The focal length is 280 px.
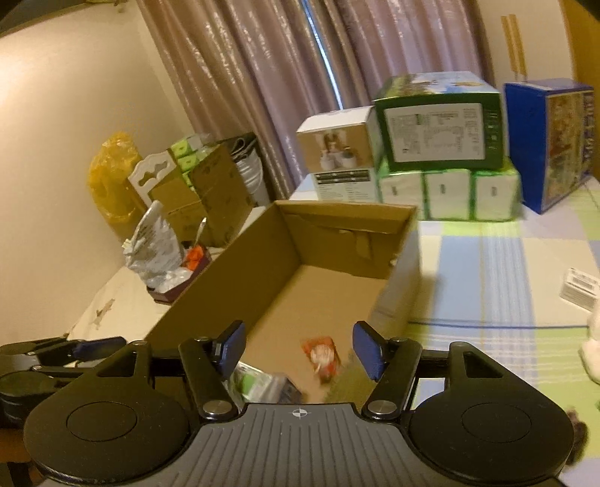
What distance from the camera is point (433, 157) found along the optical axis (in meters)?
0.39

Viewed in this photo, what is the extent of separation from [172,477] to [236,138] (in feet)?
5.73

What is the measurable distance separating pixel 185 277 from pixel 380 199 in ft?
2.60

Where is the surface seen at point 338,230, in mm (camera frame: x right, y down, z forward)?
(54, -39, 382)

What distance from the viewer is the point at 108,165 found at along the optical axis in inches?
45.06

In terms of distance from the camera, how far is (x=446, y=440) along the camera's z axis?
0.04 meters

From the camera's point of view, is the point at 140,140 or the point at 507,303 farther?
the point at 140,140

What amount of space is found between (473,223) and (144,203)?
1.37 metres

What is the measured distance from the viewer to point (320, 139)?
1.574 feet

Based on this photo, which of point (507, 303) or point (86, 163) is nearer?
point (507, 303)

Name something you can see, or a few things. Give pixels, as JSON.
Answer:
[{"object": "small white box", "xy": [579, 287]}]

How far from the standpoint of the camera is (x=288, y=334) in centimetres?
38.3

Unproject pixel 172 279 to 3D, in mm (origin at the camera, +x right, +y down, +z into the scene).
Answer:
(-493, 80, 1013)

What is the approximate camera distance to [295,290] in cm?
44.6

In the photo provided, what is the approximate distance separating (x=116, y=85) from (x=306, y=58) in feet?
3.90

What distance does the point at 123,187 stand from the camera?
120.6 centimetres

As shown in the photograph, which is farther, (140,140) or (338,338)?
(140,140)

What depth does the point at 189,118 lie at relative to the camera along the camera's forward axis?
5.431ft
